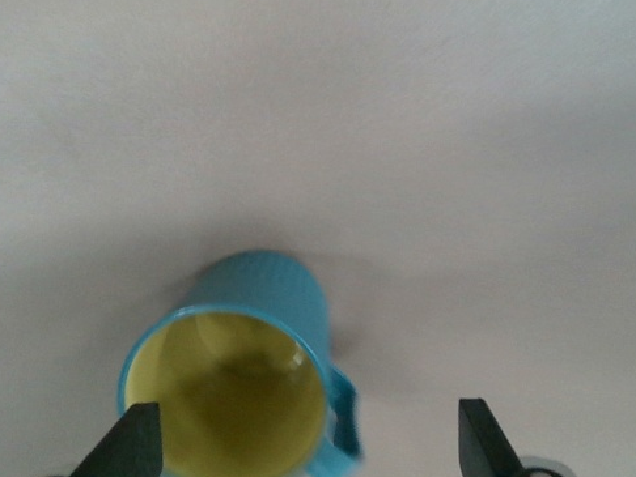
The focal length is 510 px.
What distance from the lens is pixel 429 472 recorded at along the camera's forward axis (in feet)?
1.015

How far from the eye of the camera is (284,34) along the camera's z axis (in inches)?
9.95

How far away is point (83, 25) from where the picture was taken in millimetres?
257

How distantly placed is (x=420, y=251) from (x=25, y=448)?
264 mm

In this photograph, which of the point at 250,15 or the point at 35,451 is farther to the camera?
the point at 35,451

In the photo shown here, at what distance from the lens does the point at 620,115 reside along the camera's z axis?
0.848ft

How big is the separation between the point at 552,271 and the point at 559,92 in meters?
0.098

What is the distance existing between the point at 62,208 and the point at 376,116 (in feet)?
0.576

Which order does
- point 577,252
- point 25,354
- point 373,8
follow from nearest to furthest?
point 373,8 → point 577,252 → point 25,354

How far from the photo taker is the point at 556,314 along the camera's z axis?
284mm

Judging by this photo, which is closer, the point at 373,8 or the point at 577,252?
the point at 373,8

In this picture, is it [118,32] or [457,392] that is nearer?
[118,32]

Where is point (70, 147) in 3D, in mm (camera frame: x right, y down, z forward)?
(-130, -48, 271)

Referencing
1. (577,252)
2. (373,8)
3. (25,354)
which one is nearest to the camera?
(373,8)

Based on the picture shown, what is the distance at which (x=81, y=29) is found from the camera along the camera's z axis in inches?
10.13

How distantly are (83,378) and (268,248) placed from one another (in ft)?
0.443

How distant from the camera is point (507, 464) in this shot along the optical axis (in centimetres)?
11.3

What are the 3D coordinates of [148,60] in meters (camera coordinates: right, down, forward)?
(-0.086, -0.091, 0.259)

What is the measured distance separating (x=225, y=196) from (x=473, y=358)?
0.168m

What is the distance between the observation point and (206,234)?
27.8cm

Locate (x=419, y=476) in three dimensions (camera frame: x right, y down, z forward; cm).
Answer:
(6.3, 14.6, 31.0)

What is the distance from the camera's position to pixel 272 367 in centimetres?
27.6

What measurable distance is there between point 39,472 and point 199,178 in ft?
0.689
